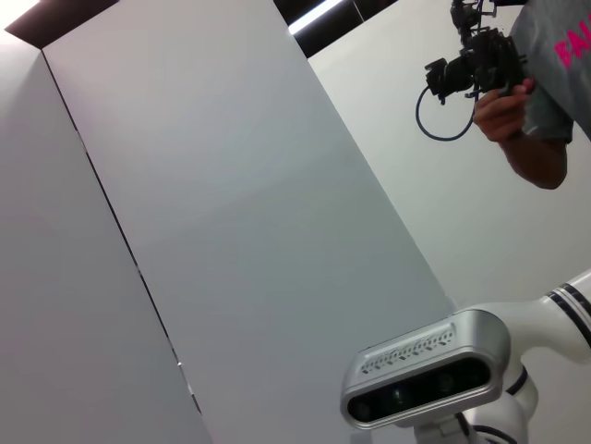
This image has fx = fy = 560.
Question: Tell me how far into the scene the spot at column 378, row 51 sits, measured from the camera. I need it in mm.
Answer: About 3158 millimeters

Question: Determine the distance from the spot at column 450, row 203 to the spot at column 226, row 367. I need it in mm.
Answer: About 2072 millimeters

Question: Along the viewing direction, how far away is the spot at column 172, row 355? I need it in mm.
Answer: About 863 millimeters

Question: Determine whether the spot at column 450, row 203 or the spot at column 50, row 350 is closer to the camera.
Answer: The spot at column 50, row 350

